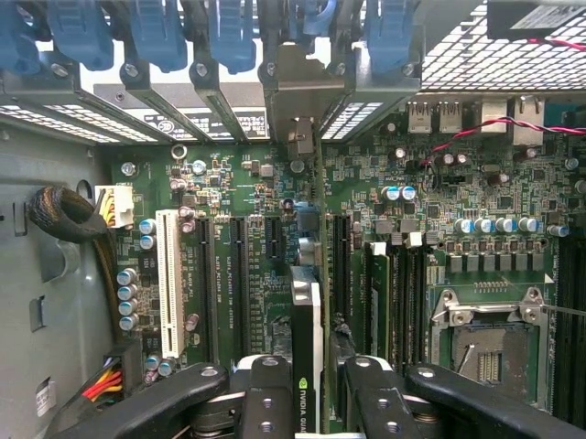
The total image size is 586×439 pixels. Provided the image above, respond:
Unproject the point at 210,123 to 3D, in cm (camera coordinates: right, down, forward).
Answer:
(-4.8, -5.8, 21.0)

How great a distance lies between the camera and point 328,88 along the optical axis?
0.108m

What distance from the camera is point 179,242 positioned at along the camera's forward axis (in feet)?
0.702

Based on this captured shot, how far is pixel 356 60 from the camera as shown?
0.106m

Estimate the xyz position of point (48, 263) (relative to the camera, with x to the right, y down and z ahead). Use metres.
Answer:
(-0.113, 0.019, 0.165)

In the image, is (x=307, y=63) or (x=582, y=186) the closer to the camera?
(x=307, y=63)

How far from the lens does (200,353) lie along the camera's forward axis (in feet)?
0.730

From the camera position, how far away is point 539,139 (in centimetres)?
19.0

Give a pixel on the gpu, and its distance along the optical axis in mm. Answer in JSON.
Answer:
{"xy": [306, 338], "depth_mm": 129}

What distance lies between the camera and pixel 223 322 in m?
0.221

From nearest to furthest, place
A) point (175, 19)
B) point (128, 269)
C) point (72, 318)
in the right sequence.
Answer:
1. point (175, 19)
2. point (72, 318)
3. point (128, 269)

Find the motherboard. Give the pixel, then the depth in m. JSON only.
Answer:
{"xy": [439, 182], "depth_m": 0.219}

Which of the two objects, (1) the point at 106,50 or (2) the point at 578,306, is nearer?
(1) the point at 106,50

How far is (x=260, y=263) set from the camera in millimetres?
220

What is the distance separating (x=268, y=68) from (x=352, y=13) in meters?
0.027

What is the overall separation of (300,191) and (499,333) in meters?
0.155

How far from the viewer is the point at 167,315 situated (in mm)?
208

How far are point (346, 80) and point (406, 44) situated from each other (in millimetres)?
20

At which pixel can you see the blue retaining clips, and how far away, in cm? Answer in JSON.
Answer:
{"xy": [228, 37], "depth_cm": 9.3}
